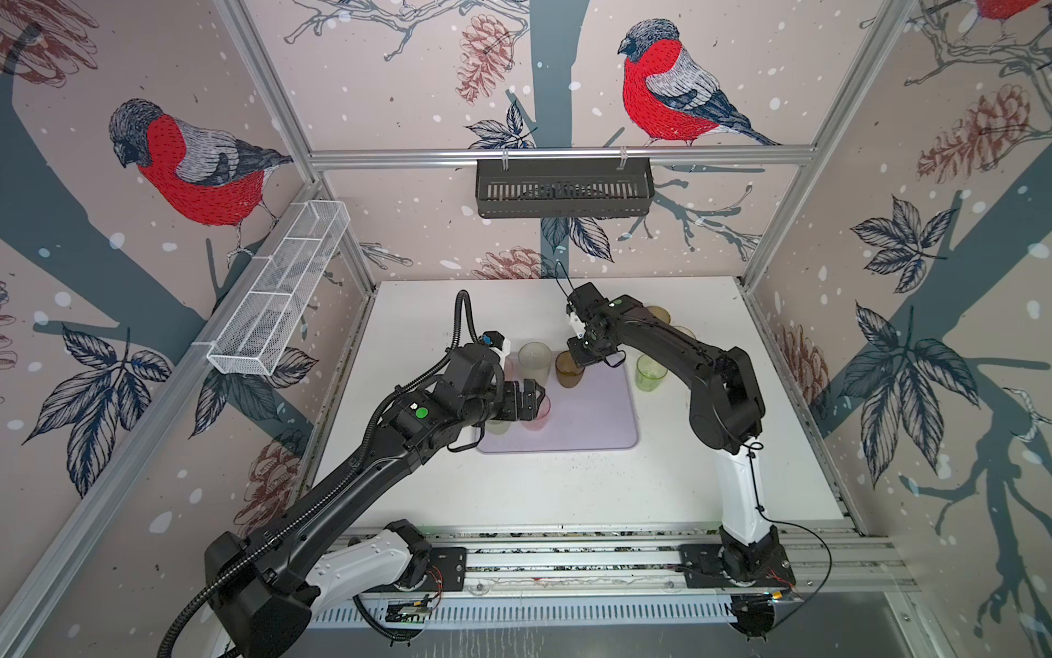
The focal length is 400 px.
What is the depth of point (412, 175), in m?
1.007
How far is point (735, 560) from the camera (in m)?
0.650
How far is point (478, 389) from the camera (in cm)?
56.2
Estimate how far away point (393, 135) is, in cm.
91.2
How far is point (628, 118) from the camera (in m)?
0.908
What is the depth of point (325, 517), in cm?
42.4
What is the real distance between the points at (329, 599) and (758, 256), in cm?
125.7
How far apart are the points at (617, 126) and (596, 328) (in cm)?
50.8
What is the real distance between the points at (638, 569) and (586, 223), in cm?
83.0
